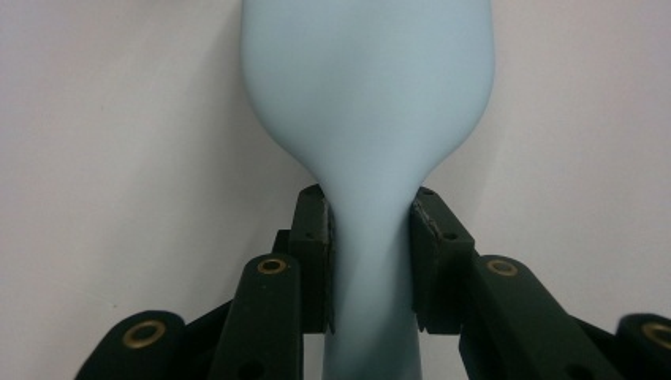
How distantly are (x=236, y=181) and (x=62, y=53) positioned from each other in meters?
0.11

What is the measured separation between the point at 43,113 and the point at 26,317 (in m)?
0.09

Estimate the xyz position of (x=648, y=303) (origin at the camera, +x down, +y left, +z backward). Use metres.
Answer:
(0.044, -0.123, -0.134)

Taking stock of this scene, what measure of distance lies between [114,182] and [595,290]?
0.20m

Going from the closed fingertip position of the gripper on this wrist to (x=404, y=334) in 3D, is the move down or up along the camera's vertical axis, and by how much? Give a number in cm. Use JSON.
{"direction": "down", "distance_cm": 2.8}

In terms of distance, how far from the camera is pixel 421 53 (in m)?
0.08

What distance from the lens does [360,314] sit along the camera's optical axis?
0.08 m

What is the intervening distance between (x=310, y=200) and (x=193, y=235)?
0.240 ft

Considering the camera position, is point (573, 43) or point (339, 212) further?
point (573, 43)

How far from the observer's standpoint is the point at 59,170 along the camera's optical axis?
0.15 meters

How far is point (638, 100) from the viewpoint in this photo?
15.3 centimetres

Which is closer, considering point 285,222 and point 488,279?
point 488,279

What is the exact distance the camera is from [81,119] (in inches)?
6.17

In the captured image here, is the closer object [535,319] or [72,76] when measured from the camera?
[535,319]

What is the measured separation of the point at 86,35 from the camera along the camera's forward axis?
16.7 cm

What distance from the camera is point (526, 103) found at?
6.06 inches

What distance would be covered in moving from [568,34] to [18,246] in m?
0.26

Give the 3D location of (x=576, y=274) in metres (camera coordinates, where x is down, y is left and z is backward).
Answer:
(0.034, -0.097, -0.137)

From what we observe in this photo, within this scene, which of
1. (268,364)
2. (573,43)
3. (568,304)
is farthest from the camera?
(573,43)

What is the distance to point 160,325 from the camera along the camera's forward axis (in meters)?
0.06

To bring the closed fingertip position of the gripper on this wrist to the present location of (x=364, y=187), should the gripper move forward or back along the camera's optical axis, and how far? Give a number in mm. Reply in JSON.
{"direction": "back", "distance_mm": 24}

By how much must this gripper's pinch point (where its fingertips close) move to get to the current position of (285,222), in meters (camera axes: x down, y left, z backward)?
(0.006, 0.030, -0.030)

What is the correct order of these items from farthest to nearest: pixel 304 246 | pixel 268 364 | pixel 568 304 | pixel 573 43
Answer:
1. pixel 573 43
2. pixel 568 304
3. pixel 304 246
4. pixel 268 364

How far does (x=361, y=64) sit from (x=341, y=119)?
0.046ft

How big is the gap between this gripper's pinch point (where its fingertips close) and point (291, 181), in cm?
4.6

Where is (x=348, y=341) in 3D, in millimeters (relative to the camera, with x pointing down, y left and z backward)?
(37, -3, -84)

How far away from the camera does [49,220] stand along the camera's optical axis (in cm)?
14.6
